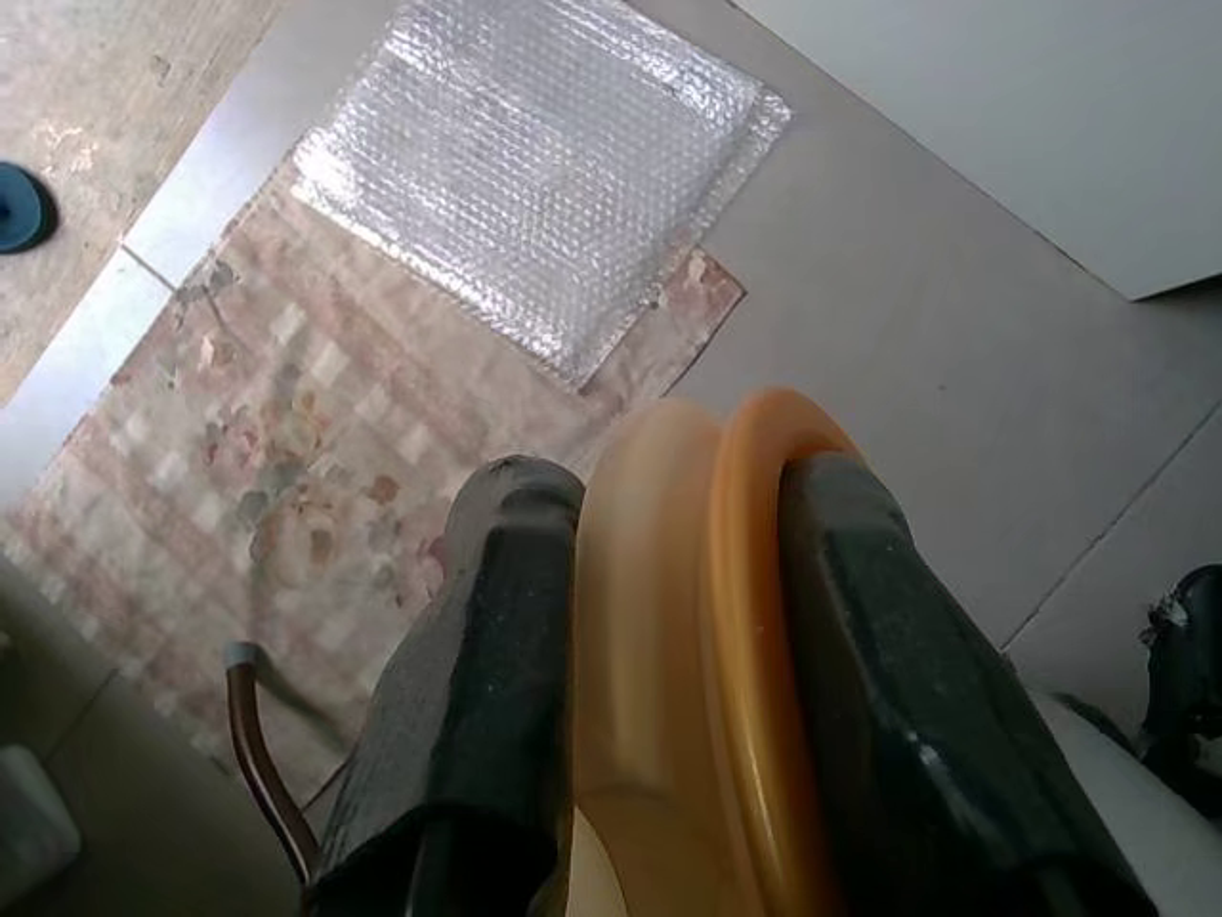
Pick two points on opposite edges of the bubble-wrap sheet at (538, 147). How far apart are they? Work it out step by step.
Real size ≈ 31.8 cm
Endpoints: (382, 39), (680, 246)
Size in pixels = sqrt((680 - 382)^2 + (246 - 39)^2) = 363 px
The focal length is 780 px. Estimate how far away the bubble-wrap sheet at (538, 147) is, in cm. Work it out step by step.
Depth = focal length * real size / size in pixels = 780 * 31.8 / 363 = 68.3 cm
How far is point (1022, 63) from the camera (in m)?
0.47
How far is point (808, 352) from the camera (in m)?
0.65
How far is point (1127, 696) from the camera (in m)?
0.64
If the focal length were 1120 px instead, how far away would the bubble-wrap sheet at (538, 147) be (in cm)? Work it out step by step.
Depth = focal length * real size / size in pixels = 1120 * 31.8 / 363 = 98.1 cm
